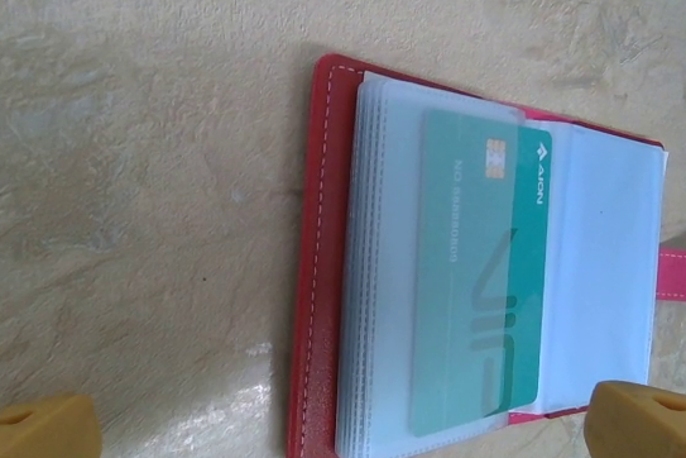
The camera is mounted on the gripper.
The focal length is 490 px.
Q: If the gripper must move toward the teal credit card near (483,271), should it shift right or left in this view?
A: right
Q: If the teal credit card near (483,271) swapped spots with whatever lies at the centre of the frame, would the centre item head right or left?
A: right
